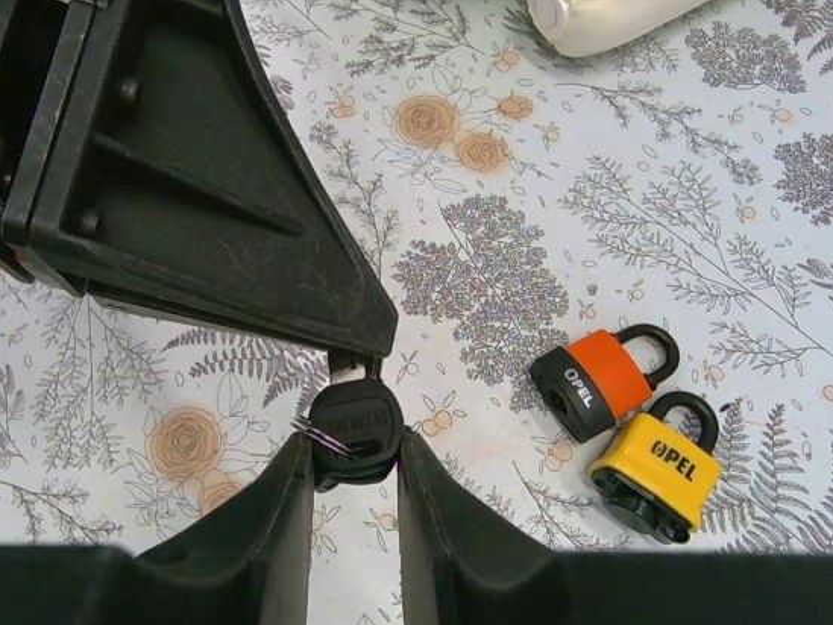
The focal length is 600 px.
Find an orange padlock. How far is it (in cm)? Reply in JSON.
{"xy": [590, 381], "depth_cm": 28.2}
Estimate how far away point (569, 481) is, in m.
0.29
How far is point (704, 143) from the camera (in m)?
0.34
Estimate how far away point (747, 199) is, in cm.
33.2
